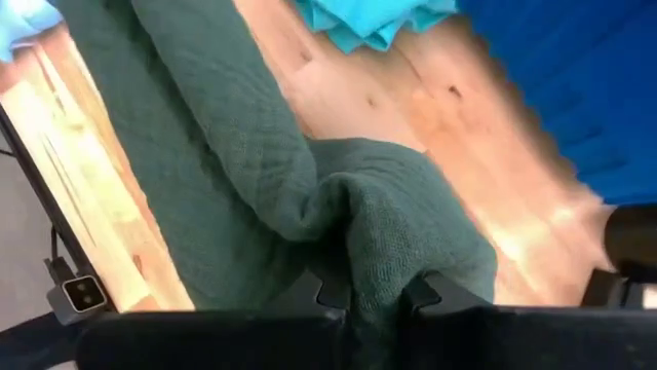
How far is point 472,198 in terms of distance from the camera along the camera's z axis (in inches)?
15.61

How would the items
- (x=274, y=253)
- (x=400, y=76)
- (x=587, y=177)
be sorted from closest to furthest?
(x=274, y=253)
(x=587, y=177)
(x=400, y=76)

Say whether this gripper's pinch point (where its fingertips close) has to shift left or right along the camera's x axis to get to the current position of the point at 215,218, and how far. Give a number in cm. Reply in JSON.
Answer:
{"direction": "left", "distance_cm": 5.4}

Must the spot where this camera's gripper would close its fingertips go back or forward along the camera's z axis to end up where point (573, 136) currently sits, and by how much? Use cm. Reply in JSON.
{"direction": "forward", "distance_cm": 21.2}

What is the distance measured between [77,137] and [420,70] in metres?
0.476

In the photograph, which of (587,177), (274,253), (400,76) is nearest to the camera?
(274,253)

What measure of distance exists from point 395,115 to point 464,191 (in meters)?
0.124

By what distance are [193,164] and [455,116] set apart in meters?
0.354

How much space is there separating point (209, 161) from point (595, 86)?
310 millimetres

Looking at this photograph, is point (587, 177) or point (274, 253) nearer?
point (274, 253)

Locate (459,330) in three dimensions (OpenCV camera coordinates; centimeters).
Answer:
(1.7, 1.9, 4.3)

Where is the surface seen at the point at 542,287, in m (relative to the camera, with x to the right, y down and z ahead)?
(0.248, 0.117, 0.381)

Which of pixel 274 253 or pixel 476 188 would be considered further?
pixel 476 188

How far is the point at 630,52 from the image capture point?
0.763 ft

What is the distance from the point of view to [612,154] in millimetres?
288

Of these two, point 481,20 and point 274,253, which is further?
point 481,20

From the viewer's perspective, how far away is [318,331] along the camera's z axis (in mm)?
33

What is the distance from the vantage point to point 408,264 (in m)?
0.075

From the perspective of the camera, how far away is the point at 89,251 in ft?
1.468

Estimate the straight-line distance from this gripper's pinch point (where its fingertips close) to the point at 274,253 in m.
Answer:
0.034

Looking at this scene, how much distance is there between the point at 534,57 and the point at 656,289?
283mm

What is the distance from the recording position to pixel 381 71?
1.373 feet

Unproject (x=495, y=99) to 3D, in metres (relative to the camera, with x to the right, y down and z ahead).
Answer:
(0.203, -0.105, 0.401)

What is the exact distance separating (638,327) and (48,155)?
0.610 meters

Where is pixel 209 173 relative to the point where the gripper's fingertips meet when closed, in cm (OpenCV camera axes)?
(-5.6, -2.3, 1.9)

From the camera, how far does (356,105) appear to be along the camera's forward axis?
41.9 centimetres

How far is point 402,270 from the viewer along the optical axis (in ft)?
0.237
